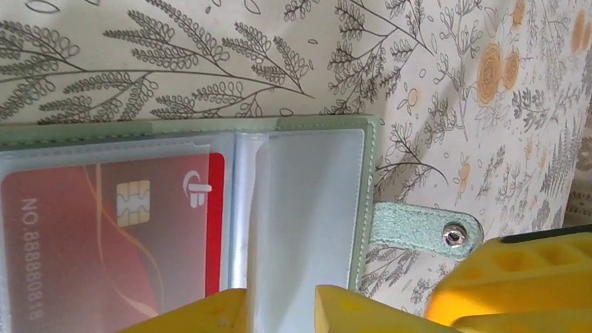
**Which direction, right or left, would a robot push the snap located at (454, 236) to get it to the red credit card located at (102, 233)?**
left

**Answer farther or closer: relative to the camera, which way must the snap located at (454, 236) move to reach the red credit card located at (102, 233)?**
closer

